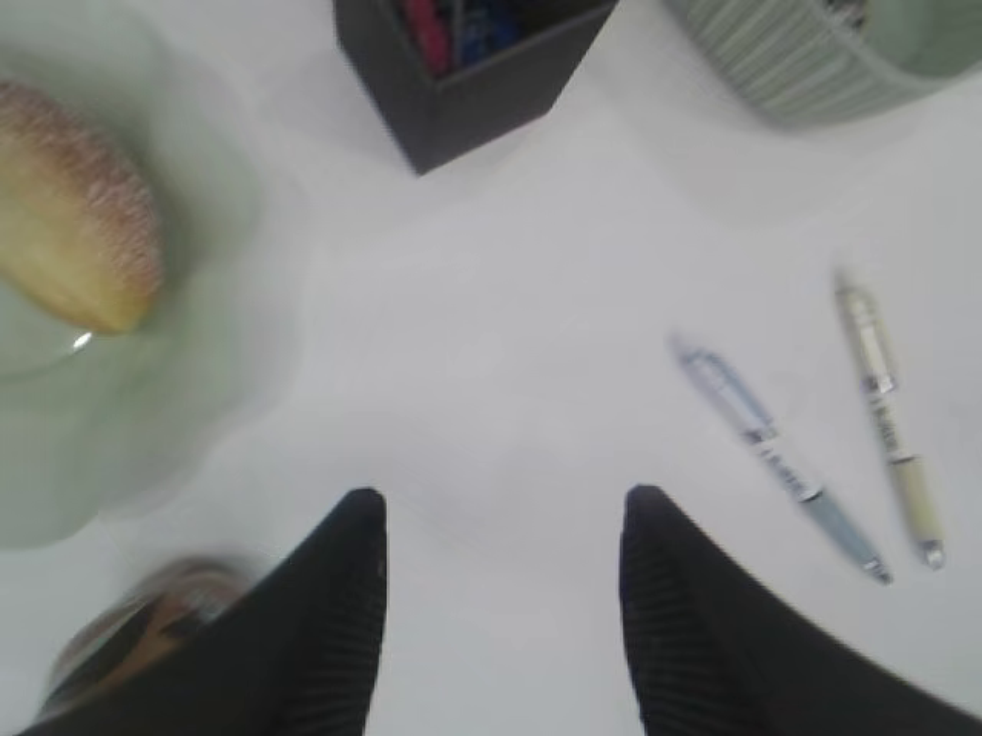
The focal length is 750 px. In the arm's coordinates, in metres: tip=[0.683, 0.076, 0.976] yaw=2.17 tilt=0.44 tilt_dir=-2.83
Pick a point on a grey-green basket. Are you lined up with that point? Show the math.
Grey-green basket: pixel (809, 69)
Going straight down, the gripper lands at: (434, 442)
Error right in the picture ~ 0.142 m
Error up in the picture ~ 0.151 m
Picture right, in the arm's axes = (cos(yaw), sin(yaw)) = (cos(2.17), sin(2.17)) = (-0.564, 0.826)
Picture up, in the arm's axes = (-sin(yaw), cos(yaw)) = (-0.826, -0.564)
Move = error right * picture right + error up * picture up = 0.142 * (-0.564, 0.826) + 0.151 * (-0.826, -0.564) = (-0.205, 0.032) m
New position = tip + move = (0.683, 0.076) + (-0.205, 0.032) = (0.478, 0.108) m
Distance to move = sqrt((-0.205)**2 + 0.032**2) = 0.207 m
Lined up (within 0.02 m)? 0.207 >= 0.02, so no
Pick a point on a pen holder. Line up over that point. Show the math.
Pen holder: pixel (445, 115)
Going straight down, the gripper lands at: (434, 442)
Error right in the picture ~ -0.002 m
Error up in the picture ~ 0.119 m
Picture right, in the arm's axes = (cos(yaw), sin(yaw)) = (cos(2.17), sin(2.17)) = (-0.564, 0.826)
Picture up, in the arm's axes = (-sin(yaw), cos(yaw)) = (-0.826, -0.564)
Move = error right * picture right + error up * picture up = -0.002 * (-0.564, 0.826) + 0.119 * (-0.826, -0.564) = (-0.097, -0.069) m
New position = tip + move = (0.683, 0.076) + (-0.097, -0.069) = (0.586, 0.007) m
Distance to move = sqrt((-0.097)**2 + (-0.069)**2) = 0.119 m
Already lined up (within 0.02 m)? 0.119 >= 0.02, so no
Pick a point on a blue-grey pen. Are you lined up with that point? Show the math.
Blue-grey pen: pixel (708, 368)
Going straight down, the gripper lands at: (434, 442)
Error right in the picture ~ 0.124 m
Error up in the picture ~ 0.034 m
Picture right, in the arm's axes = (cos(yaw), sin(yaw)) = (cos(2.17), sin(2.17)) = (-0.564, 0.826)
Picture up, in the arm's axes = (-sin(yaw), cos(yaw)) = (-0.826, -0.564)
Move = error right * picture right + error up * picture up = 0.124 * (-0.564, 0.826) + 0.034 * (-0.826, -0.564) = (-0.098, 0.083) m
New position = tip + move = (0.683, 0.076) + (-0.098, 0.083) = (0.585, 0.159) m
Distance to move = sqrt((-0.098)**2 + 0.083**2) = 0.128 m
Lined up (within 0.02 m)? 0.128 >= 0.02, so no
